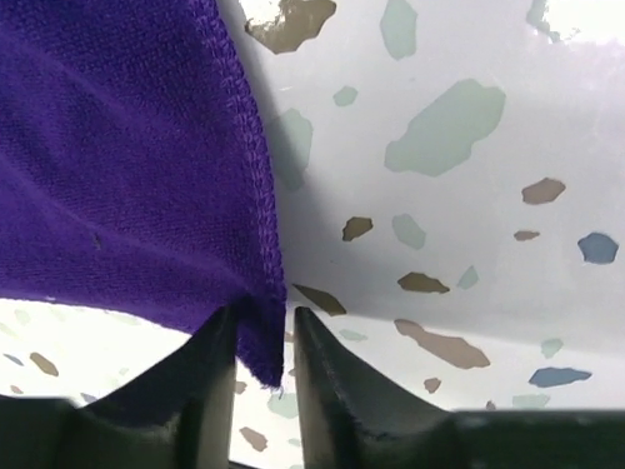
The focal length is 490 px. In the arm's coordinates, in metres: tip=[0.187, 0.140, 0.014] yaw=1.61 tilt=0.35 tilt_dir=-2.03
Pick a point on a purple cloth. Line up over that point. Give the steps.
Purple cloth: at (63, 144)
Where the gripper would land: (264, 318)
Offset right in the image: about -0.061 m
Offset up in the image: about 0.044 m
Image right, in the arm's axes = (cos(yaw), sin(yaw)) = (cos(1.61), sin(1.61)) = (-0.039, 0.999)
Image up, in the arm's axes = (-sin(yaw), cos(yaw)) = (-0.999, -0.039)
Move = offset right * image right + offset up * image up = -0.061 * (-0.039, 0.999) + 0.044 * (-0.999, -0.039) = (-0.042, -0.063) m
New position = tip + move = (0.187, 0.140) + (-0.042, -0.063) = (0.145, 0.077) m
Length of the move = sqrt((-0.042)^2 + (-0.063)^2) = 0.076 m
Lined up to begin with (within 0.02 m)? 0.076 >= 0.02, so no
